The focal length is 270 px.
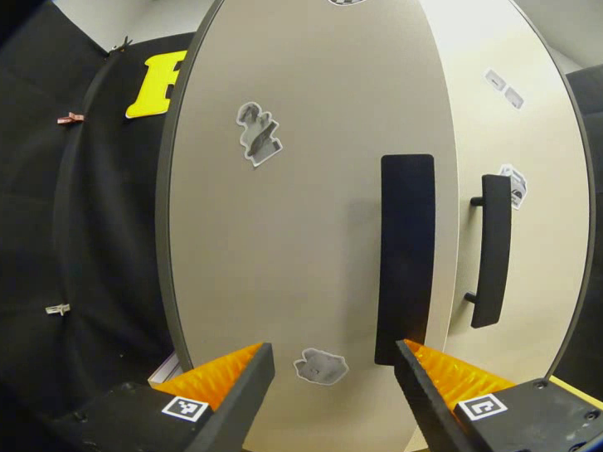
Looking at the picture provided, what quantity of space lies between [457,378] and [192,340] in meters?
0.244

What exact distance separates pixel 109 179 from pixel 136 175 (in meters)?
0.108

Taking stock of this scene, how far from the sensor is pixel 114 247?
0.705 m

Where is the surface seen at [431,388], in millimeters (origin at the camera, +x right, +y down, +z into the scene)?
(51, 78, 81)

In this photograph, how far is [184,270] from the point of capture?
0.753 feet

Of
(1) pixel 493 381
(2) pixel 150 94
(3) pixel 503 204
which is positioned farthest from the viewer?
(2) pixel 150 94

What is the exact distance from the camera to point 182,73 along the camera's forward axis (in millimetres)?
233

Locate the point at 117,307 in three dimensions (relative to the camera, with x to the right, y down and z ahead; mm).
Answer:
(-640, 311, 706)

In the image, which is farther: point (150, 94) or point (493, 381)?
point (150, 94)

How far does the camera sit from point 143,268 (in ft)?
2.388

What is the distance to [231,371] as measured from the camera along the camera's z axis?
0.109 m

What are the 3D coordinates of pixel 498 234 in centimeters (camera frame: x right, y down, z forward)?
(13.6, 0.7, 14.7)

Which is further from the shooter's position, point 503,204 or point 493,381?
point 503,204

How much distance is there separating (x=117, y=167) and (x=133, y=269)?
14.70 inches

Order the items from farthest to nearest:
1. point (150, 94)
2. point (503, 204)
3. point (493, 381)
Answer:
point (150, 94) → point (503, 204) → point (493, 381)

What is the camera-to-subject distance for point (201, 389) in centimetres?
8.8

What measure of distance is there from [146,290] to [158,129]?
0.581 m

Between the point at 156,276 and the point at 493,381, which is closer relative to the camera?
the point at 493,381

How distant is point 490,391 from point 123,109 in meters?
1.086

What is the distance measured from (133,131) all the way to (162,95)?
6.59 inches

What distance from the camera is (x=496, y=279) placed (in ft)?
0.483

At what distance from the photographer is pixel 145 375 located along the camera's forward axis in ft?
2.357

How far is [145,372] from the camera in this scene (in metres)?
0.720
